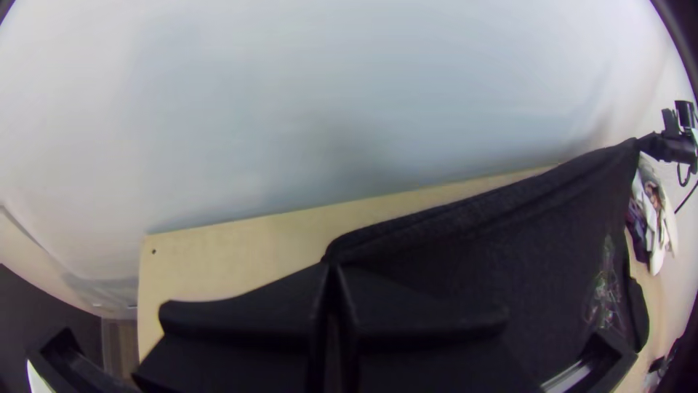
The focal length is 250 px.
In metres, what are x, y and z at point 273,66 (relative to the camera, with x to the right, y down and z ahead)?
(-0.048, -0.112, 0.184)

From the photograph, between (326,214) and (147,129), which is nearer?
(147,129)

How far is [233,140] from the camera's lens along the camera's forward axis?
0.235m

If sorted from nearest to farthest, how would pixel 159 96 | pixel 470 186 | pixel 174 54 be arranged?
pixel 174 54 → pixel 159 96 → pixel 470 186

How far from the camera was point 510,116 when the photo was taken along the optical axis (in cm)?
29.1

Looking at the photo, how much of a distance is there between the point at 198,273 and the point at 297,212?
14.1 cm

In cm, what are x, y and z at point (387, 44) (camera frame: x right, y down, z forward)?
(5.0, -13.8, 18.6)

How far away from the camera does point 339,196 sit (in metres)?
0.345

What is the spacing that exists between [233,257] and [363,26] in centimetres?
26.9

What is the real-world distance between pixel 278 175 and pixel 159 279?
202mm

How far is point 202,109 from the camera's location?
0.643 feet

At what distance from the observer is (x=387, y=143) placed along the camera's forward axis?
0.289m

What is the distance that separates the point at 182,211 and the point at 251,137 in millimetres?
154

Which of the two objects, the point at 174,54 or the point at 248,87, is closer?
the point at 174,54

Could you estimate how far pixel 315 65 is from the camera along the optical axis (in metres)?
0.191

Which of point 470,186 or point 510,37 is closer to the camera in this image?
point 510,37

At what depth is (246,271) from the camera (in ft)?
0.849

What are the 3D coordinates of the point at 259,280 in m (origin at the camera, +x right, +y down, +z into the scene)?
(-0.077, 0.085, 0.254)

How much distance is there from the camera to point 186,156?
233 millimetres

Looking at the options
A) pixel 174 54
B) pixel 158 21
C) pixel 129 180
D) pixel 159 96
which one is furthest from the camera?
pixel 129 180

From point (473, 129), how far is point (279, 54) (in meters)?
0.271

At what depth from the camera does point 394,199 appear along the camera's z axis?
12.21 inches

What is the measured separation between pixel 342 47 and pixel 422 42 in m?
0.077
